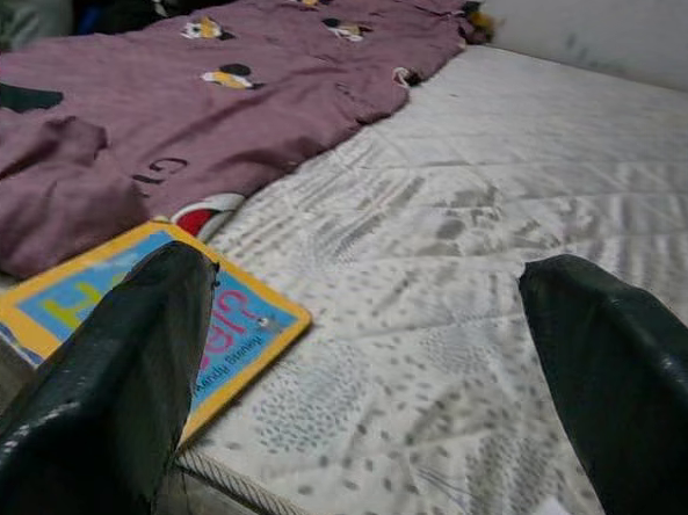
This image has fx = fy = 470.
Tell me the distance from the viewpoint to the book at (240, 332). 37.3 cm
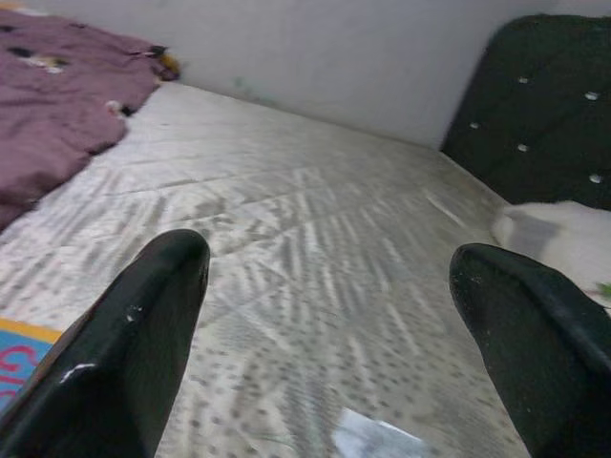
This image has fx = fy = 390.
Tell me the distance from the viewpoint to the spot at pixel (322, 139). 121.6 cm
